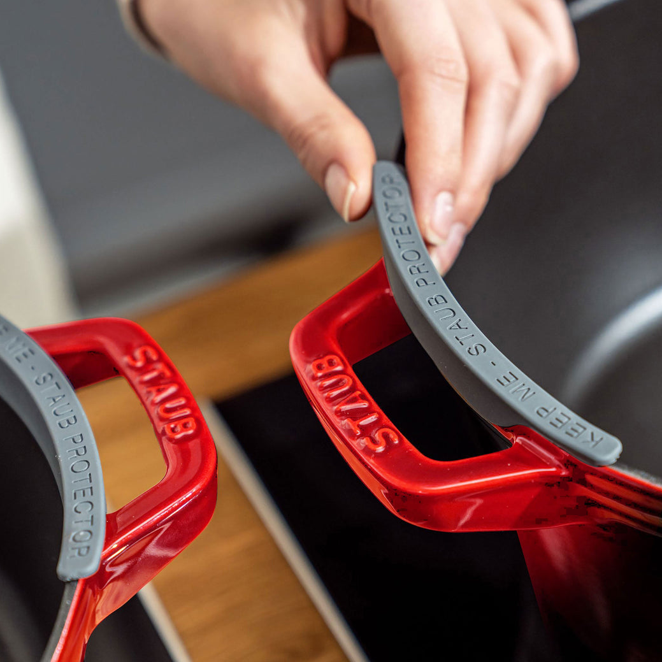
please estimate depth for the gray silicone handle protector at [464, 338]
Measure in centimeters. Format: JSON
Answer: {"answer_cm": 30.0}
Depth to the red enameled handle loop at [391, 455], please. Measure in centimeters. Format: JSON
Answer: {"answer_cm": 30.4}
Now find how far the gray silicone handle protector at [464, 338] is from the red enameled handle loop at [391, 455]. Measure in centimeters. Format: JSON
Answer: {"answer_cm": 3.5}
